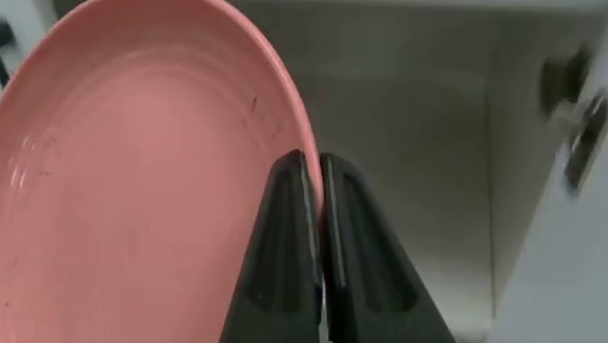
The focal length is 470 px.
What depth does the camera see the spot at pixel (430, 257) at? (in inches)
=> 21.2 inches.
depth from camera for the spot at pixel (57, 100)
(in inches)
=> 7.4 inches.
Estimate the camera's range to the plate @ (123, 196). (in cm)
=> 17.8 centimetres.
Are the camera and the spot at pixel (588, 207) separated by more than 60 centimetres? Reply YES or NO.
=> NO.
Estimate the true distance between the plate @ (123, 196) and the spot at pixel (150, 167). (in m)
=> 0.017 metres.
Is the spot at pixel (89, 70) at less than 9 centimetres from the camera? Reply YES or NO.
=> NO.
